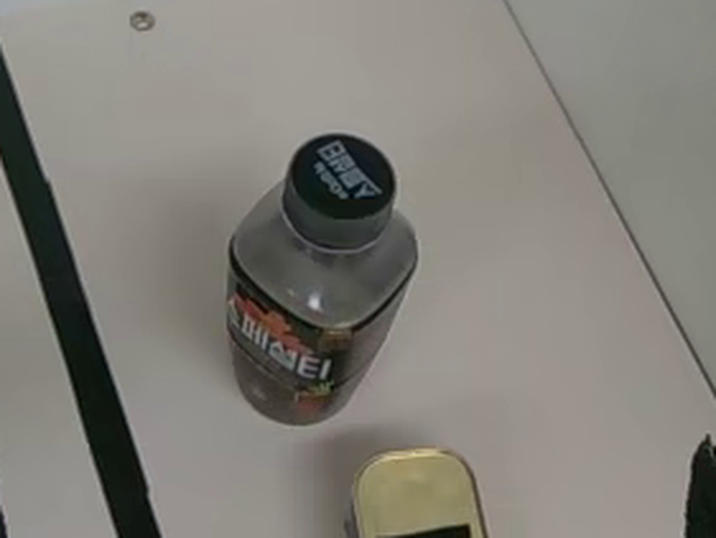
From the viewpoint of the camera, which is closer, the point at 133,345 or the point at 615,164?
the point at 133,345

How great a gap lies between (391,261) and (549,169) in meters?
0.238

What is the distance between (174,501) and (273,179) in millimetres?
190

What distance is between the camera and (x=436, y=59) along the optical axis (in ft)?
2.065

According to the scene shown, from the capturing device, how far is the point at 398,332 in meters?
0.528

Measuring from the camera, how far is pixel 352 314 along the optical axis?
1.281ft

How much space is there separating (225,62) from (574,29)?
20.4 cm

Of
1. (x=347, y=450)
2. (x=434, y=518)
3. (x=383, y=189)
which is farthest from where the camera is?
(x=347, y=450)

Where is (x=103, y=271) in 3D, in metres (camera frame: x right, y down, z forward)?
(-0.128, 0.002, 0.519)

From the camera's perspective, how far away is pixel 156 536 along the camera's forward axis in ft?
1.486

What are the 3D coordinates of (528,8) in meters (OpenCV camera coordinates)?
(0.107, -0.160, 0.644)

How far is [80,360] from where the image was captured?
1.613 ft

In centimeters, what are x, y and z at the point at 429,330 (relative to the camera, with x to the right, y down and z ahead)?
(3.8, 3.3, 53.1)

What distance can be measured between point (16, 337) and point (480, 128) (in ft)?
0.947

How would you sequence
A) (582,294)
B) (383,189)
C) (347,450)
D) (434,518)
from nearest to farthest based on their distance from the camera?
(383,189) → (434,518) → (347,450) → (582,294)

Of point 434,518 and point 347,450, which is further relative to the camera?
point 347,450

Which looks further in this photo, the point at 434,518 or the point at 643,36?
the point at 643,36

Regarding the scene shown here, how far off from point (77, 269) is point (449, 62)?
26.0 centimetres

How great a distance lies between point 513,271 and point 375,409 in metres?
0.118

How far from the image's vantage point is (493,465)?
19.57 inches

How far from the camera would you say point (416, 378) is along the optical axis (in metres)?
0.515

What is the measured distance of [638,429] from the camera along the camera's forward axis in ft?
1.709

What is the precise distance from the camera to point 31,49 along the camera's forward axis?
58.3 cm
